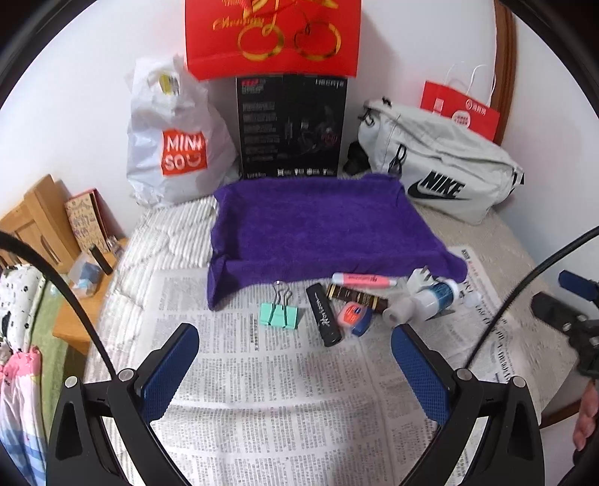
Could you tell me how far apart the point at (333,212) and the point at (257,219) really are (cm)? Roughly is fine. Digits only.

13

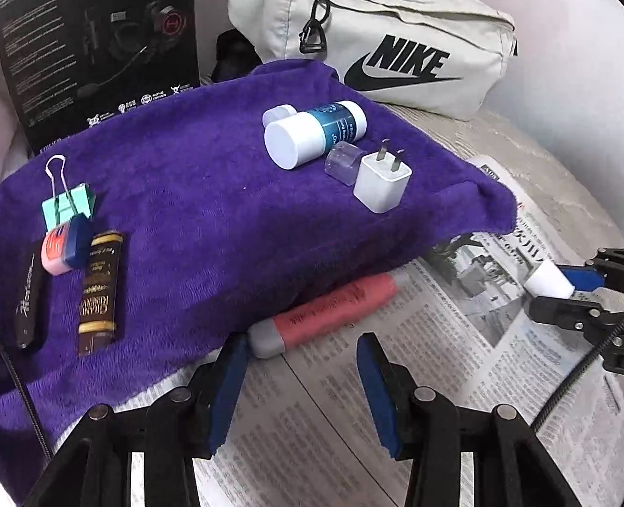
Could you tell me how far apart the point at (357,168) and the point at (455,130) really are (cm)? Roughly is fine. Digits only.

21

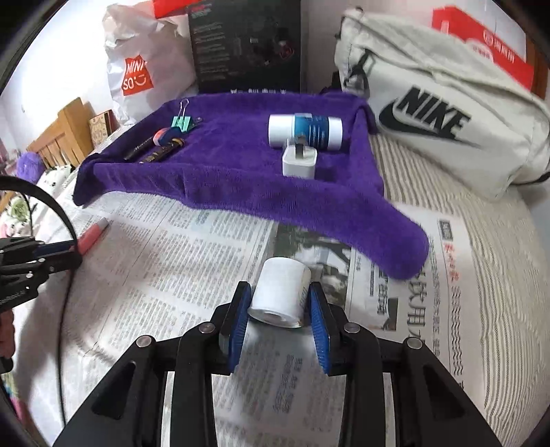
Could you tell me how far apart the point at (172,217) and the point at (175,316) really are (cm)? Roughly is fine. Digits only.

9

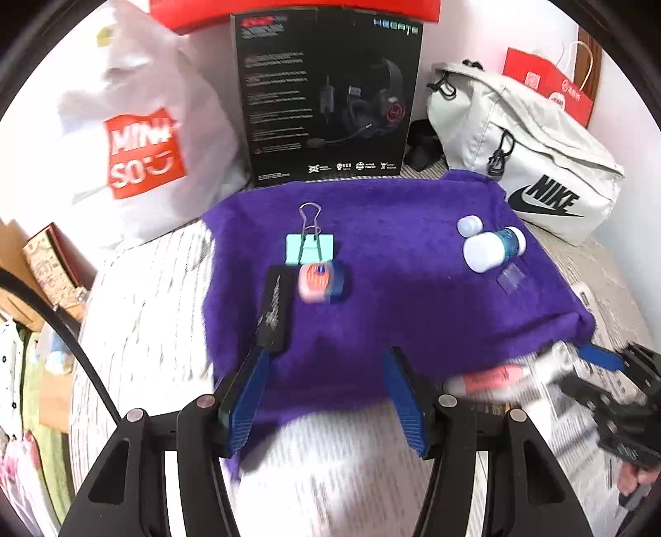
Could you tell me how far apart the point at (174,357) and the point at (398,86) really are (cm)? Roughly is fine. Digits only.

37

